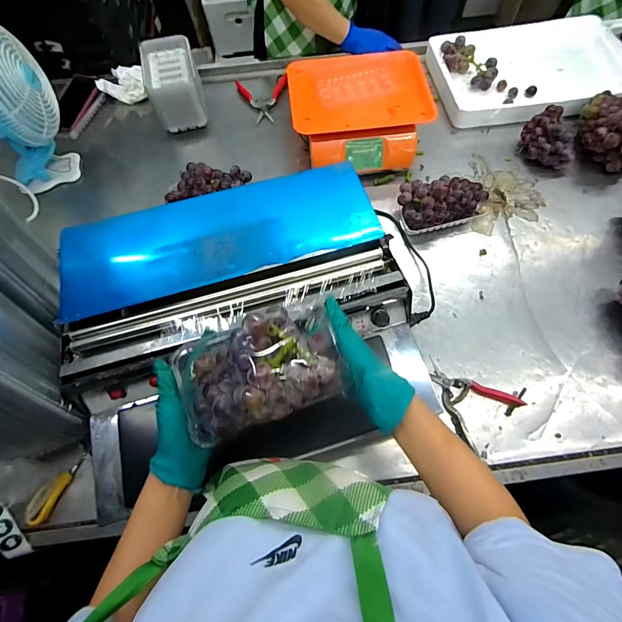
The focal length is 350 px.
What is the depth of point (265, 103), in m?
0.901
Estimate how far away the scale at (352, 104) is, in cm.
79.9
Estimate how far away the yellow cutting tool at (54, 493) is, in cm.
56.4
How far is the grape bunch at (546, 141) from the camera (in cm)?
79.1
